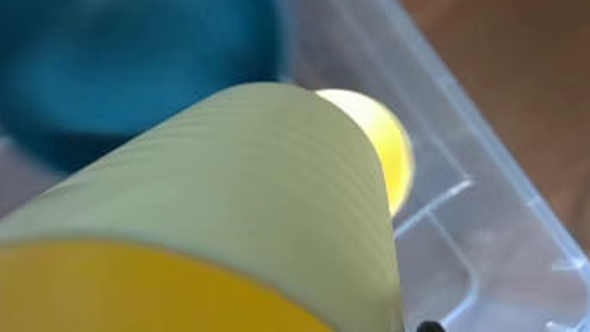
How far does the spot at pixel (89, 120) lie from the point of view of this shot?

0.382 m

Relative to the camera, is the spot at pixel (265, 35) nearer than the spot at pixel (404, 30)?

no

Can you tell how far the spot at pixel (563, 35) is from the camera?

0.453 m

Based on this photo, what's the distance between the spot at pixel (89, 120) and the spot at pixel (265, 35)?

0.125 m

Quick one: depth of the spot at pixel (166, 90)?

0.392 m

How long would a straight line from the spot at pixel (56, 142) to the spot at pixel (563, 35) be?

0.394 m

